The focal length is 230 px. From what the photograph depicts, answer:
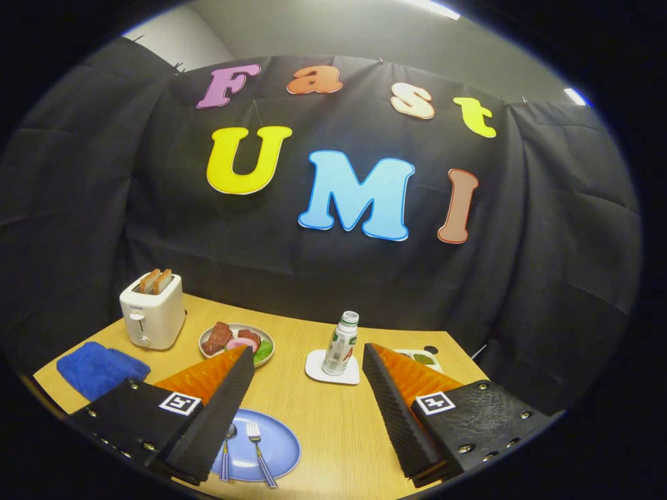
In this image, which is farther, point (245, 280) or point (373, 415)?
point (245, 280)

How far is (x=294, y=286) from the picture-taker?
755 mm

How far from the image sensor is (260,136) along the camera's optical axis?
0.679 meters

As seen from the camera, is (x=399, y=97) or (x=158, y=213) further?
(x=158, y=213)

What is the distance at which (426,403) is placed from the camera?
0.062 meters

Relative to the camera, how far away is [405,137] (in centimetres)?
67.5

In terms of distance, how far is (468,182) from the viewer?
0.692m

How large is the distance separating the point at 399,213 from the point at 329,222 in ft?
0.750

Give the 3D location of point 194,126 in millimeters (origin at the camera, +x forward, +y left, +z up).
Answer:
(669, 550, 598)

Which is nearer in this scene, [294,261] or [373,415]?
[373,415]

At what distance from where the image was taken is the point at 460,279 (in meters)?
0.740

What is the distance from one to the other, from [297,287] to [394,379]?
2.244ft

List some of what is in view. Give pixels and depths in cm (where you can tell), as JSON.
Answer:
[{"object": "spoon", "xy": [227, 444]}, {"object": "blue plate", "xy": [282, 446]}, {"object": "white toaster", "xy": [152, 318], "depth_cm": 38.3}, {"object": "bottle", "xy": [341, 344], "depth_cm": 46.3}, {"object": "folded blue cloth", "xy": [99, 368]}, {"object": "small dish", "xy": [423, 358]}]

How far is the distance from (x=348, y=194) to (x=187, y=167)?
24.59 inches

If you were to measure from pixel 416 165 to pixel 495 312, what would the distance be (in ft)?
2.397

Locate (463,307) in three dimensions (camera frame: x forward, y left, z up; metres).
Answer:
(0.753, -0.507, -0.247)

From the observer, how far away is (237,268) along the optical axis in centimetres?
75.1

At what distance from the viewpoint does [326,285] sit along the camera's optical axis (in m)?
0.750
